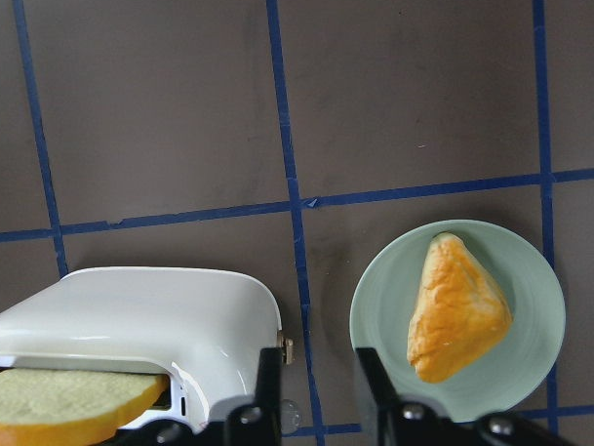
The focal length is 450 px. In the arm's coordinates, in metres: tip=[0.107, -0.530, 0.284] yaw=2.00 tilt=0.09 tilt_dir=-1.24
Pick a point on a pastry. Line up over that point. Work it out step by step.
Pastry: at (456, 310)
Where the gripper would land: (322, 245)
Offset right in the picture ~ 0.119 m
Offset up in the picture ~ -0.051 m
Picture right, in the arm's axes = (cos(yaw), sin(yaw)) = (cos(2.00), sin(2.00)) = (-0.416, 0.909)
Picture up, in the arm's axes = (-sin(yaw), cos(yaw)) = (-0.909, -0.416)
Move = offset right * picture right + offset up * picture up = 0.119 * (-0.416, 0.909) + (-0.051) * (-0.909, -0.416) = (-0.003, 0.129) m
Goal = tip + move = (0.107, -0.530) + (-0.003, 0.129) = (0.104, -0.401) m
Distance to move = sqrt((-0.003)**2 + 0.129**2) = 0.129 m
Lined up to begin with (within 0.02 m)? 0.129 >= 0.02, so no
